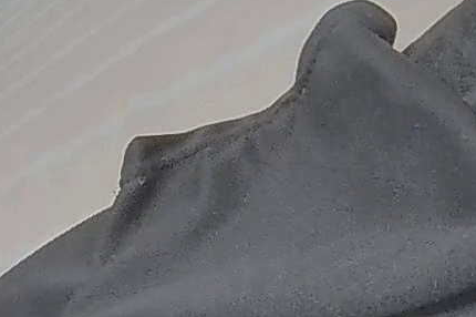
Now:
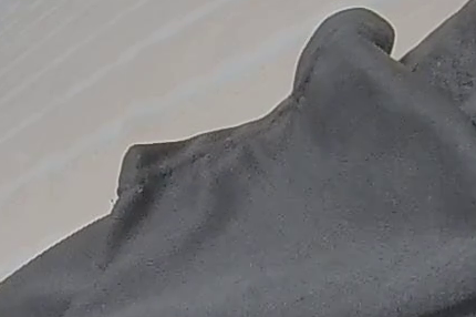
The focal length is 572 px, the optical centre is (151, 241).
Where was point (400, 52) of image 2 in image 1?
[402, 44]
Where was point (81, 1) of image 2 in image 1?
out of view
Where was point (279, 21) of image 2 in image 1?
[281, 15]
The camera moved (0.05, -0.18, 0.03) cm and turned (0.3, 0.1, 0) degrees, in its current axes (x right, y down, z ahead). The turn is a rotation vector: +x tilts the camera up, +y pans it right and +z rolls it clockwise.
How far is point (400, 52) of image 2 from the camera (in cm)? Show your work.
In image 1: (402, 44)
Lens distortion: too large to triangulate
Depth by eye ~ 20.8 cm
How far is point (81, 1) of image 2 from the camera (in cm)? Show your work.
In image 1: out of view, so can't triangulate
Depth by eye ~ 55.8 cm
